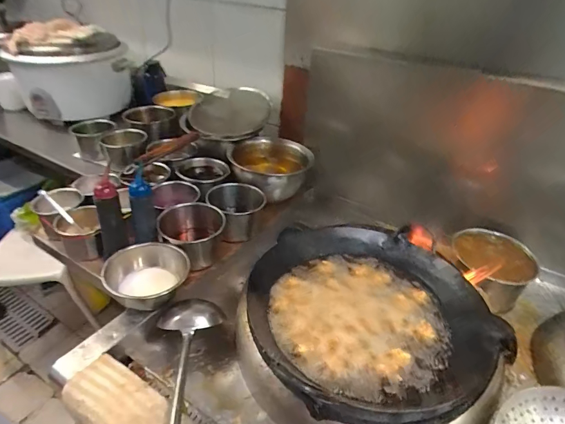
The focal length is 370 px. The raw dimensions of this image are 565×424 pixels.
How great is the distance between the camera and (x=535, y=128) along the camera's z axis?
92.4cm

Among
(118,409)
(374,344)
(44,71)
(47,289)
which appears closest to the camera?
(118,409)

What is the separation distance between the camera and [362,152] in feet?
4.041

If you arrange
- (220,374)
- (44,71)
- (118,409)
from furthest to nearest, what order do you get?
(44,71) → (220,374) → (118,409)

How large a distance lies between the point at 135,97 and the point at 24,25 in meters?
0.485

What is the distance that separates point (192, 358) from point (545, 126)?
3.259ft

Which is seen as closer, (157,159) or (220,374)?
(220,374)

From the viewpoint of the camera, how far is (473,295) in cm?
69.4

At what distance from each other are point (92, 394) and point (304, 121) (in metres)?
0.858

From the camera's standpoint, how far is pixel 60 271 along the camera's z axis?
1.333 meters

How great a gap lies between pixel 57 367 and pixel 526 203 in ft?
3.886

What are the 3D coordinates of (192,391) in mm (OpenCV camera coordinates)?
(-170, 338, 693)

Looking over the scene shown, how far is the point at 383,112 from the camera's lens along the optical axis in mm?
1146

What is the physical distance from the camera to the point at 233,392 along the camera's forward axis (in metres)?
0.712

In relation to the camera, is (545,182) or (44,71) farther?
(44,71)

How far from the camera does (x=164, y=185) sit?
3.357ft

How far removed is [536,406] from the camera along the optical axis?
25.02 inches

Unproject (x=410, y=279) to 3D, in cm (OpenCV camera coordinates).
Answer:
(28.1, 14.9, 80.9)

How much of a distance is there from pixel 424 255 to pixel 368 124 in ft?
1.681

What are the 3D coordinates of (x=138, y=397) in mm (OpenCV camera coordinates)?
(-240, 310, 613)

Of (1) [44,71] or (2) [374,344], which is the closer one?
(2) [374,344]

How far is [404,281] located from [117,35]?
1.380 m

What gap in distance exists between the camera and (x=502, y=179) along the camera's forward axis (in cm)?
102.3
